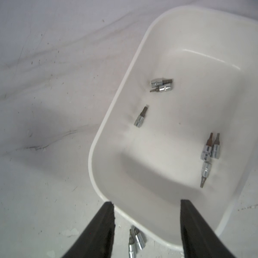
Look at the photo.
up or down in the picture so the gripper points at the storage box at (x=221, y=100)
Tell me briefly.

Up, in the camera frame.

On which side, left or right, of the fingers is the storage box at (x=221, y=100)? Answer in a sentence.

I'd say right.

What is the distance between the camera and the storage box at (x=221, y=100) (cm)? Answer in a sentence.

It's 21.3 centimetres away.

